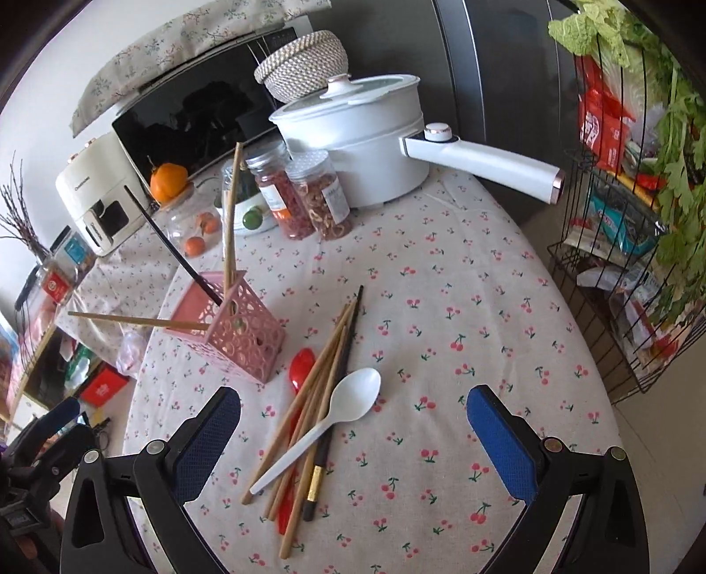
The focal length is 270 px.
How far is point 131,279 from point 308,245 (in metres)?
0.545

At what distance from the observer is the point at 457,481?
0.551 ft

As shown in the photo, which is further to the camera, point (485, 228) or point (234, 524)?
point (485, 228)

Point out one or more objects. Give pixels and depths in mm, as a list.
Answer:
- white spoon (335,419): 222 mm
- red spoon (300,369): 261 mm
- white electric pot (353,128): 280 mm
- pink perforated utensil holder (229,329): 218 mm
- long handle (485,165): 243 mm

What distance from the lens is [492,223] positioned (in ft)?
1.036

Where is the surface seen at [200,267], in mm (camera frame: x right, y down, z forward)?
(-283, -79, 437)

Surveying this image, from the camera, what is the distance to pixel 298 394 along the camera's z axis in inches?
9.47

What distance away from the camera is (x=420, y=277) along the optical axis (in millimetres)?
296

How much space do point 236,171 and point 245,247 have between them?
0.940 feet

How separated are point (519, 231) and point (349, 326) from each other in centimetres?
25.4

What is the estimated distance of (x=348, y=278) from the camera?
1.065 feet

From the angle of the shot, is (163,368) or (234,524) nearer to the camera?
(234,524)

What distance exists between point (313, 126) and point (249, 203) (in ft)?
0.532

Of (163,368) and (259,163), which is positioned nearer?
(259,163)

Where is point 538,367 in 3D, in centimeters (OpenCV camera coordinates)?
(16.2, 5.0, 19.8)

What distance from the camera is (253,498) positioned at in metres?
0.195

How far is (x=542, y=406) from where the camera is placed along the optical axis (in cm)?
17.7

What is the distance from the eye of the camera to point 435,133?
0.265 meters
